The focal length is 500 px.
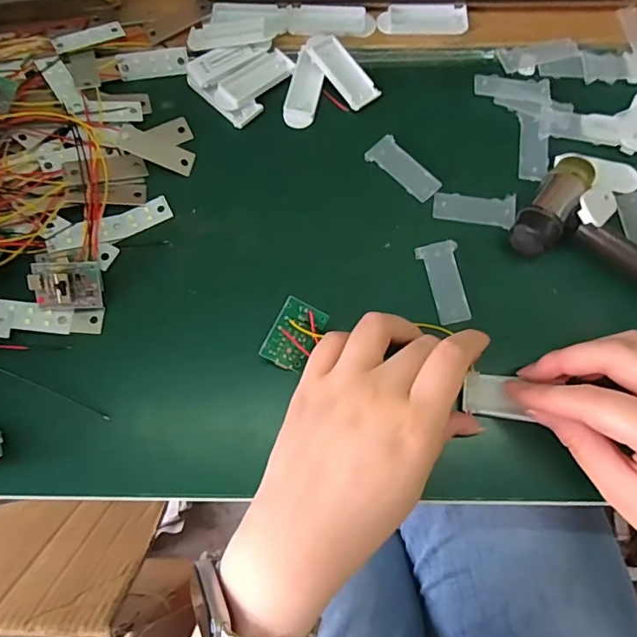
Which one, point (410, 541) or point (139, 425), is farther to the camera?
point (410, 541)

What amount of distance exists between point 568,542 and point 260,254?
0.297 meters

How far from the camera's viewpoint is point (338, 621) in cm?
37.2

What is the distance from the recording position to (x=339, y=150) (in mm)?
319

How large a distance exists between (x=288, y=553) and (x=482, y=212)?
218mm

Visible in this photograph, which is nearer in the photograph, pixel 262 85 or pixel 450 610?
pixel 262 85

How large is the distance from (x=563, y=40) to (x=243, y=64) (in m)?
0.206

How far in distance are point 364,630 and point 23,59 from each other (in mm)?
463

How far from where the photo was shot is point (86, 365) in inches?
10.60

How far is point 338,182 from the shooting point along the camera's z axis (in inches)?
12.32

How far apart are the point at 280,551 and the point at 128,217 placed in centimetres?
20.6

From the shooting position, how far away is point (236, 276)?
0.289m

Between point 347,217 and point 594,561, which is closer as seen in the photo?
point 347,217

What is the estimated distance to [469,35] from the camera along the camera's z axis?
343 mm

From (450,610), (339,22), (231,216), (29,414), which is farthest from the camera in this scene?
(450,610)

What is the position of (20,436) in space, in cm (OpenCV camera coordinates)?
(-15.7, 6.2, 25.5)

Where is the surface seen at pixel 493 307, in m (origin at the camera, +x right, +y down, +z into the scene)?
(0.097, -0.006, 0.285)

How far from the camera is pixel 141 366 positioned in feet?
0.894

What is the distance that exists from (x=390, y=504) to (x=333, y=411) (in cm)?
4.7

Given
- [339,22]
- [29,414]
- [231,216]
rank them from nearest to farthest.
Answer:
1. [29,414]
2. [231,216]
3. [339,22]

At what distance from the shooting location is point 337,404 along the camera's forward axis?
0.754ft

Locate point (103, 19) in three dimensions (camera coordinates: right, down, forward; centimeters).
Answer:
(-14.5, -20.0, 33.6)

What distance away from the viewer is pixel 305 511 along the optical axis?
0.215 meters
